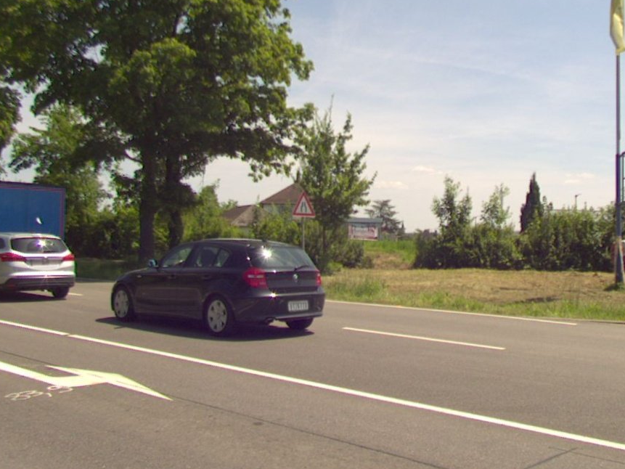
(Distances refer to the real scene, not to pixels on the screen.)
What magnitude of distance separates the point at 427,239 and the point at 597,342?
27.5 m

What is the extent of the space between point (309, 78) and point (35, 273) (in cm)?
1909

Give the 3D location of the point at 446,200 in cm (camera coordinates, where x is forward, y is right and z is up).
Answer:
(3774, 709, 179)

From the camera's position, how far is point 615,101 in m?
22.7

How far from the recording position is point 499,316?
45.0 feet

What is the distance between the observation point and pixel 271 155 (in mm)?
32567

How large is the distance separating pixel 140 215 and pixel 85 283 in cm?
2223

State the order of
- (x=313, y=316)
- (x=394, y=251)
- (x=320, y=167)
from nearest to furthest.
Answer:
1. (x=313, y=316)
2. (x=320, y=167)
3. (x=394, y=251)

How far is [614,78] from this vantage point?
22886 millimetres

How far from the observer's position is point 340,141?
2965 centimetres

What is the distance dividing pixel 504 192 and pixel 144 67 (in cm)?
1957

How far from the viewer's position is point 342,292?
10352mm

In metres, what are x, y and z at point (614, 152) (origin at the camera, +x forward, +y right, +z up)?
(22.59, 9.76, 2.56)

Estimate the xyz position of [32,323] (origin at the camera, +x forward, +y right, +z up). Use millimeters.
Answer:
(12128, -4467, -1385)

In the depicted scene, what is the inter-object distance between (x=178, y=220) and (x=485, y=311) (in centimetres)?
2651

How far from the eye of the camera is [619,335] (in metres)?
11.2

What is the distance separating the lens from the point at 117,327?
11458 millimetres

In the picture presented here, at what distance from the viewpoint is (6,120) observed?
4572cm

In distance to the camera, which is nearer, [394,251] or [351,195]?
[351,195]

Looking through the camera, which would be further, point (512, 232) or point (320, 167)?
point (512, 232)

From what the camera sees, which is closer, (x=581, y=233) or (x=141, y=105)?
(x=141, y=105)

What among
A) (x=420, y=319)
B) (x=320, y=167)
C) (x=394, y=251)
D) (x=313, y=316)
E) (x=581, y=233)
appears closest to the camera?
(x=313, y=316)

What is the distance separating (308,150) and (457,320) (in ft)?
52.5
